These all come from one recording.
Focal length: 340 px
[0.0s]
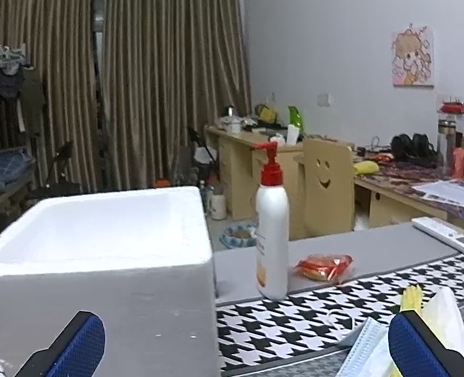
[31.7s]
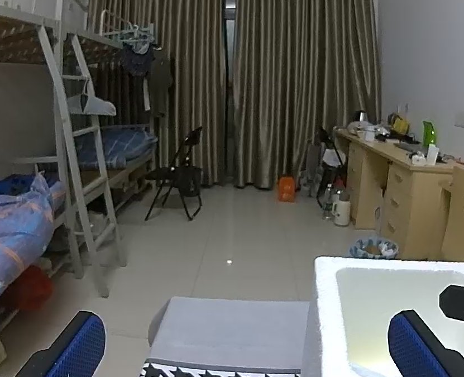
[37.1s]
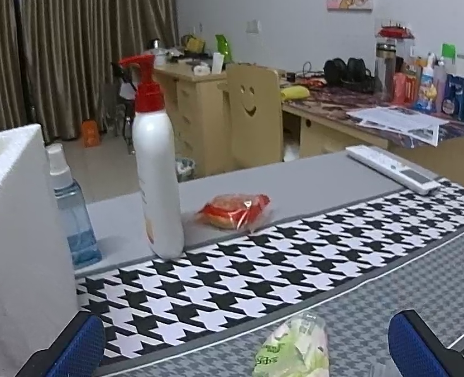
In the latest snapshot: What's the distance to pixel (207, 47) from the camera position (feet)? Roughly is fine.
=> 9 feet.
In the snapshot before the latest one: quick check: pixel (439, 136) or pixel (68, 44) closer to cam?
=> Pixel (68, 44).
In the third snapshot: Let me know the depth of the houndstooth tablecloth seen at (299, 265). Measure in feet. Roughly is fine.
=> 1 foot.
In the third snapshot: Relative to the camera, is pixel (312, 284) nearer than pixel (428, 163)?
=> Yes.
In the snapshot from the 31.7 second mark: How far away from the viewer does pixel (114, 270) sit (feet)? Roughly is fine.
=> 7 feet.
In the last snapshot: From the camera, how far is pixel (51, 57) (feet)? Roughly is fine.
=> 10 feet.
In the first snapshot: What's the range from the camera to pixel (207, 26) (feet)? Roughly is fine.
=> 12 feet.
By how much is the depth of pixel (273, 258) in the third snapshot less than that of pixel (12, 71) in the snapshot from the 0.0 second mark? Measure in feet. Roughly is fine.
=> 7 feet.
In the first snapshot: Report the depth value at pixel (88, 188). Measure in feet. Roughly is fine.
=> 12 feet.
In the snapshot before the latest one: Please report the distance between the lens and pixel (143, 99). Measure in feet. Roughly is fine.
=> 12 feet.
